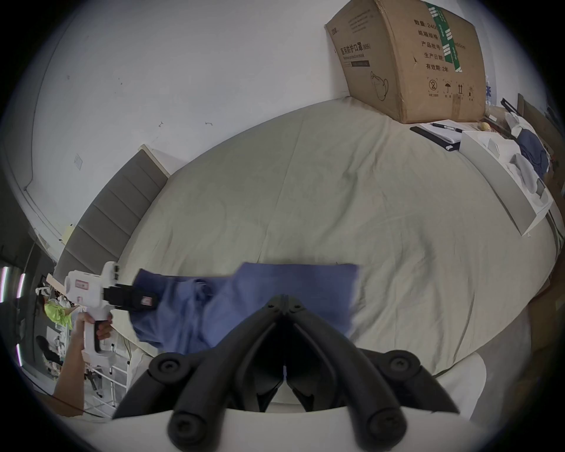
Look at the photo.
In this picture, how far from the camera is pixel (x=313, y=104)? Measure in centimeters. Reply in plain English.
Around 83 centimeters.
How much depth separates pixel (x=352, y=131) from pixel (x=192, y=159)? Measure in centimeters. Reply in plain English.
by 67 centimeters
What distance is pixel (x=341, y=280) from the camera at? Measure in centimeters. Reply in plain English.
Around 21 centimeters.
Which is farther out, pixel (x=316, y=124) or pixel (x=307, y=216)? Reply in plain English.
My answer is pixel (x=316, y=124).
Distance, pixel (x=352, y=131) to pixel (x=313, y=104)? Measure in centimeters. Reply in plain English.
It's about 58 centimeters.
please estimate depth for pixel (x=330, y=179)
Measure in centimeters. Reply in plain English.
Roughly 35 centimeters from the viewpoint.
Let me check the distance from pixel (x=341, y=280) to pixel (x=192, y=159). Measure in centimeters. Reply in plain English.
Close to 134 centimeters.
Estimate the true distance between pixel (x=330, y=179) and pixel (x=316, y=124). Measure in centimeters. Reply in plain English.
Straight line: 40 centimeters.
